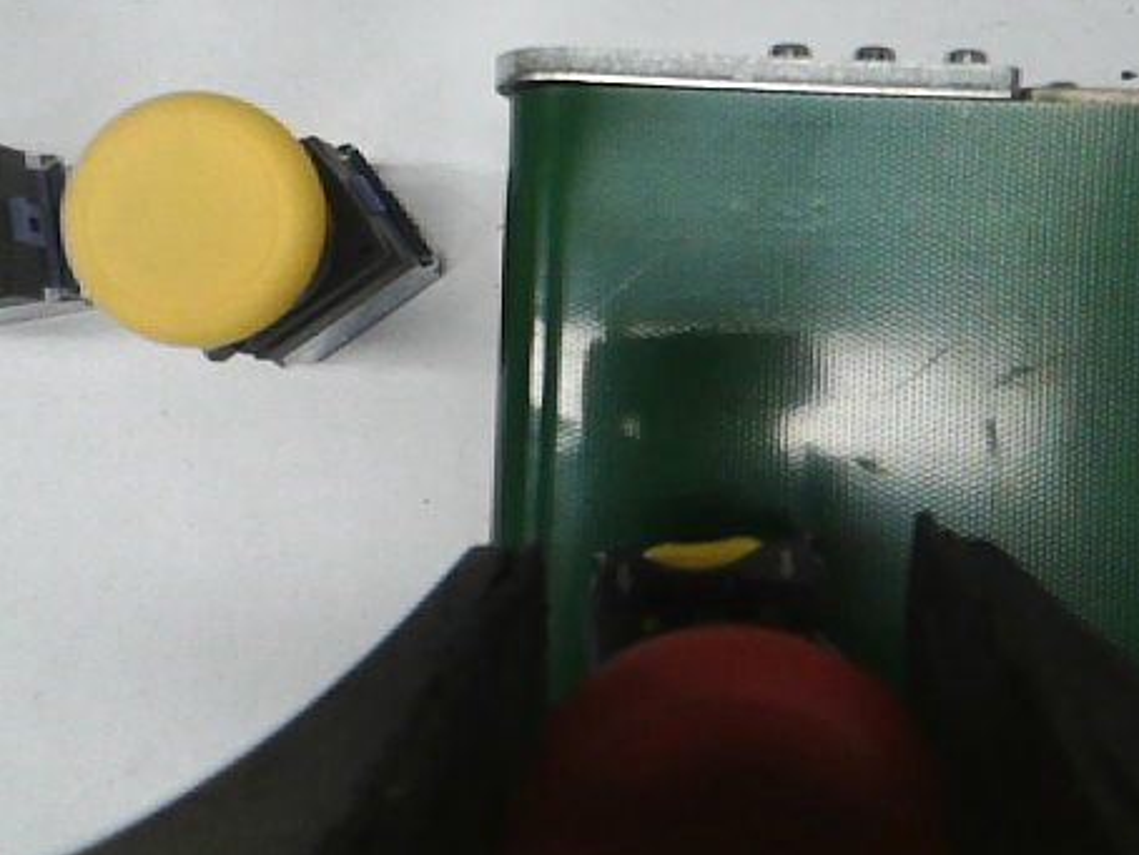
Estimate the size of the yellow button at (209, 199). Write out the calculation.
Physical size ≈ 3.7 cm
Opposite edges: (126, 325), (266, 114)
Size in pixels = √((266 − 126)² + (325 − 114)²) = 253 px
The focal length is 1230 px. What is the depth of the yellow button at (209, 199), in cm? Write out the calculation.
Distance = focal length × physical size ÷ size in pixels = 1230 × 3.7 ÷ 253 = 18.0 cm
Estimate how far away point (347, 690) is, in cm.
9.1
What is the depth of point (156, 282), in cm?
18.3
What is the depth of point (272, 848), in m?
0.069
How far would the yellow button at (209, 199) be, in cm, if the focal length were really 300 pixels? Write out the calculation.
Distance = focal length × physical size ÷ size in pixels = 300 × 3.7 ÷ 253 = 4.4 cm
